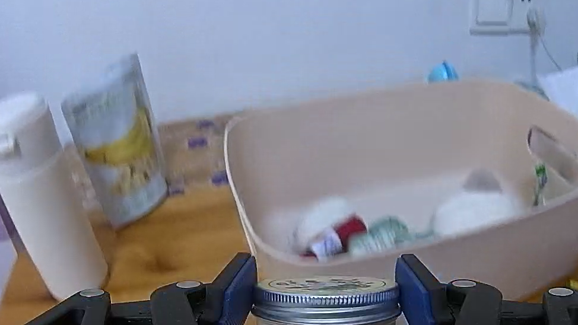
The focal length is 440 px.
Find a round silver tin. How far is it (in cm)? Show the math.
Location: (327, 314)
Endpoints: (257, 320), (398, 314)
Size in the image = sqrt((398 - 257)^2 + (320 - 314)^2) = 141 px
Real size: about 4.1 cm
Distance = focal length * real size / size in the image = 440 * 4.1 / 141 = 12.8 cm
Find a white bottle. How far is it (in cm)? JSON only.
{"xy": [38, 197], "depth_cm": 28.1}
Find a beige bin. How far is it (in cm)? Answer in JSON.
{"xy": [554, 220], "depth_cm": 26.1}
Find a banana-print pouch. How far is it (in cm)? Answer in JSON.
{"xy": [121, 149], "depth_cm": 41.4}
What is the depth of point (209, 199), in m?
0.47
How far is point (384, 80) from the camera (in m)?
0.71
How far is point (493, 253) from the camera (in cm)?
25.5
